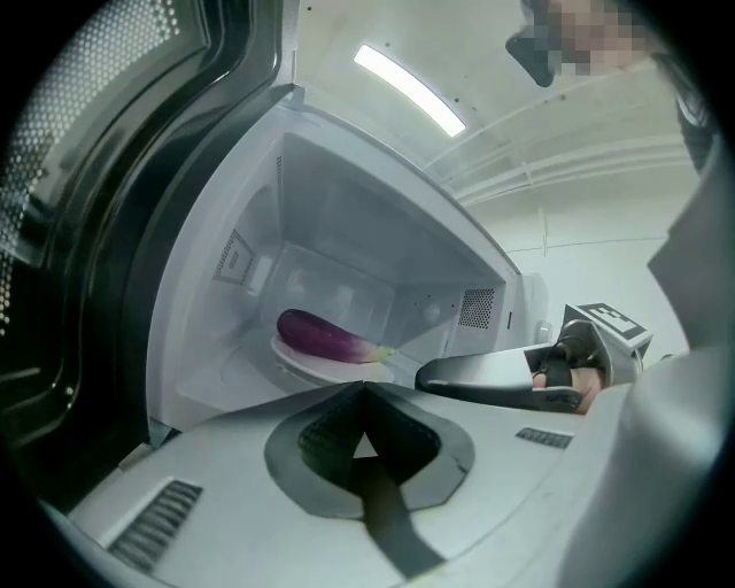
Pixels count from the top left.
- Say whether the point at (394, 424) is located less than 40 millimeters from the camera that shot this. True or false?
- false
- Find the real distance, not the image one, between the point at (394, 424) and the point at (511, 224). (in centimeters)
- 268.8 centimeters
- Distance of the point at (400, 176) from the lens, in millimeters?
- 119 millimeters
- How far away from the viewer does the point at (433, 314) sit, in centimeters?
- 28.7 centimeters
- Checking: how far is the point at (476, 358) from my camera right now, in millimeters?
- 97 millimeters
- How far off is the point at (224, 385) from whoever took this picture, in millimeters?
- 89 millimeters
